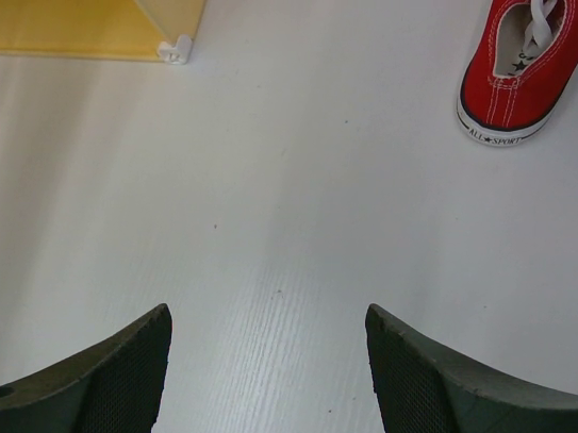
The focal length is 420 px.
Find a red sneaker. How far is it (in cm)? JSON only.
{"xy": [534, 43], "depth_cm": 26.4}
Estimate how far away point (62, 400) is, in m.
0.072
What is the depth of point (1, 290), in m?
0.427
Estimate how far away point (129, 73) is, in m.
0.437
